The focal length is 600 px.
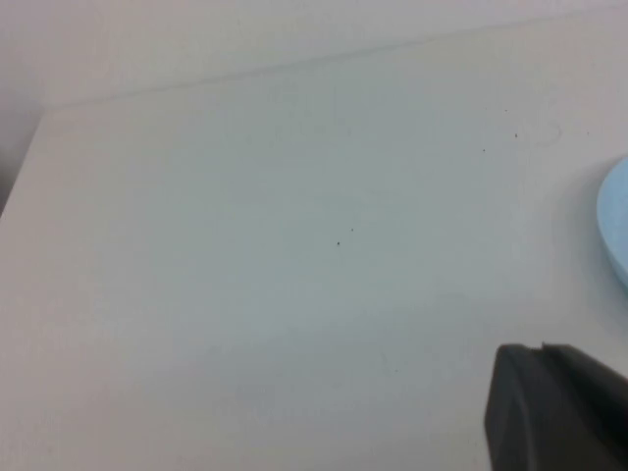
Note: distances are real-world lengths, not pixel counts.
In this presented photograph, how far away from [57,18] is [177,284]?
293 mm

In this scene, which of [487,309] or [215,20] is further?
[215,20]

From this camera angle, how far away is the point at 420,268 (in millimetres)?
355

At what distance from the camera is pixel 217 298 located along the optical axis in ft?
1.194

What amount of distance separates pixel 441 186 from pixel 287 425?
20.0cm

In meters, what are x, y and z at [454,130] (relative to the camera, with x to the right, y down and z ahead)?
(0.106, -0.086, 0.460)

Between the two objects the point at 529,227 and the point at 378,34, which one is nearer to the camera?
the point at 529,227

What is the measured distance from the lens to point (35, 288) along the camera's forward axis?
397mm

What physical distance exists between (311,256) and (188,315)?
84mm

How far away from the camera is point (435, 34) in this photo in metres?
0.577

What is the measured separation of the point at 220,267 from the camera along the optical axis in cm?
38.5

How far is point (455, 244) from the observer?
1.198 ft

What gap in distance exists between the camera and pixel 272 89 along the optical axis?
558 mm

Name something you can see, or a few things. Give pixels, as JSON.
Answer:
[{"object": "plate", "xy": [616, 230]}]

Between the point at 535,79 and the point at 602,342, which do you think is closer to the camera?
the point at 602,342

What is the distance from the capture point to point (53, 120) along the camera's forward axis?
0.580m

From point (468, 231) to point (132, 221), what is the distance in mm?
237

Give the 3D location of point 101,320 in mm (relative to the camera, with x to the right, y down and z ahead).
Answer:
(-131, 48, 366)
